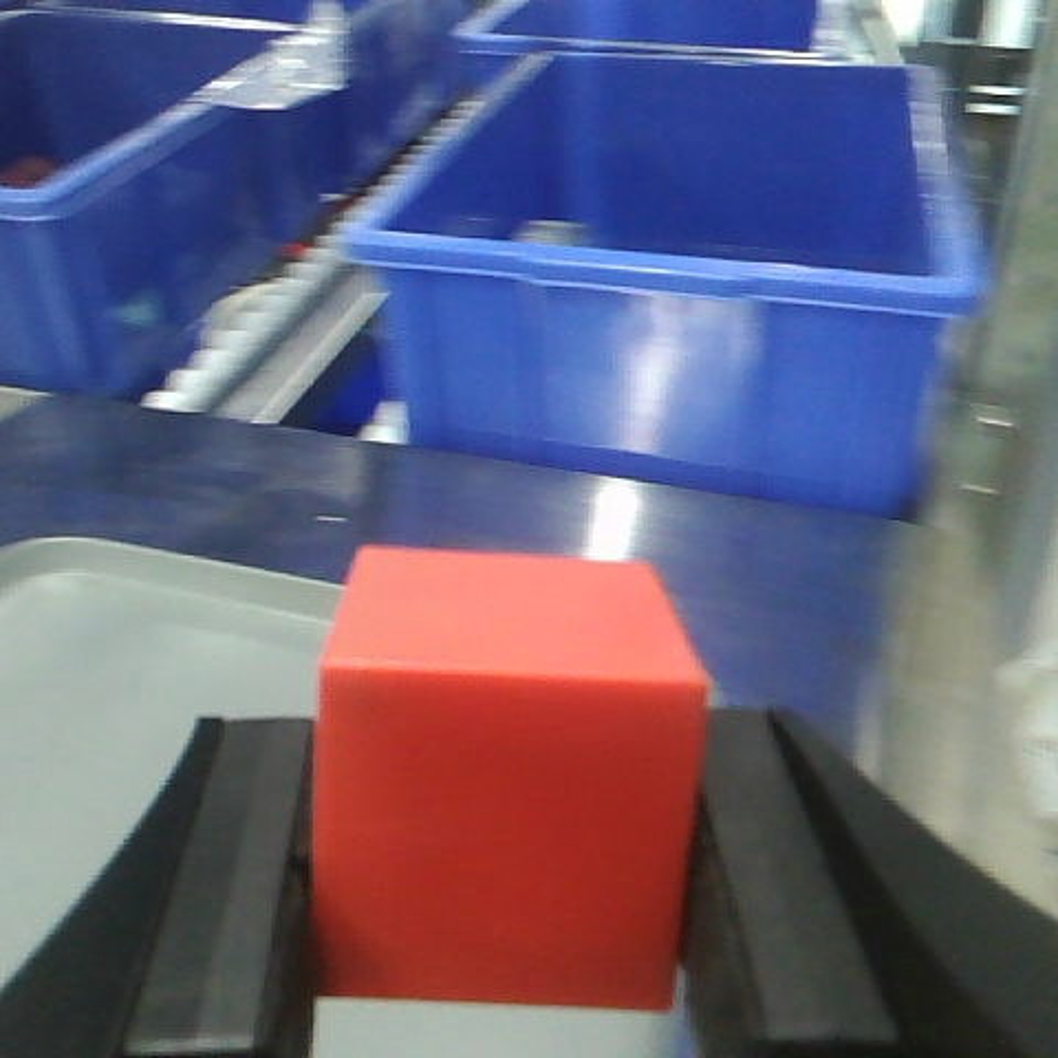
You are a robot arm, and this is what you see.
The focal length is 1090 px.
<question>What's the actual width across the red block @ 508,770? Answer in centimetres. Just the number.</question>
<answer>3.4</answer>
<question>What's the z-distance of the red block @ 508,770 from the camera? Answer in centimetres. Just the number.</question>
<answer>9.6</answer>
